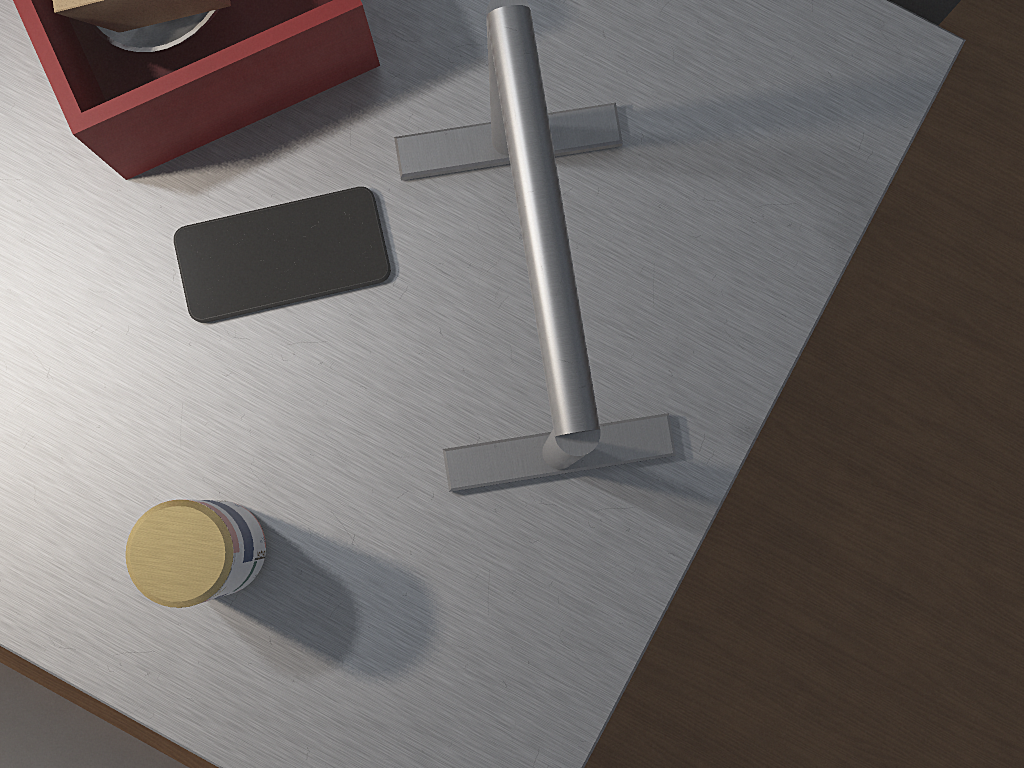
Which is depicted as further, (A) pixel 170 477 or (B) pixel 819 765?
(B) pixel 819 765

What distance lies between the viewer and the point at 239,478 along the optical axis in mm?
956

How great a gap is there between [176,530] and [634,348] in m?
0.341

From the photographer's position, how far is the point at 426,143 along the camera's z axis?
0.965 m

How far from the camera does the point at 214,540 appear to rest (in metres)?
0.830

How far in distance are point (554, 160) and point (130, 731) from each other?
42.48 inches

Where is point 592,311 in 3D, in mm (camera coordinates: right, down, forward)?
(57, -52, 967)

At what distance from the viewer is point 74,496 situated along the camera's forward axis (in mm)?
954

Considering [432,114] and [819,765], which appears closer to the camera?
[432,114]

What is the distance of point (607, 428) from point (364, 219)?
0.227 metres

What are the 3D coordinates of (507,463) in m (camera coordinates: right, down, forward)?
(-0.003, 0.055, 0.945)

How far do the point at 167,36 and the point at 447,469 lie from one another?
35.9cm

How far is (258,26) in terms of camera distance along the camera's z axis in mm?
982

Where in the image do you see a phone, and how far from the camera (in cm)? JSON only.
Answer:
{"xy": [281, 254], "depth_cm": 96.2}

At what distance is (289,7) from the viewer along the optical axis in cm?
98.3

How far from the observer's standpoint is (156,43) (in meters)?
0.940

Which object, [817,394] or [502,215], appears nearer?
[502,215]

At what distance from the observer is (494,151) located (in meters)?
0.965
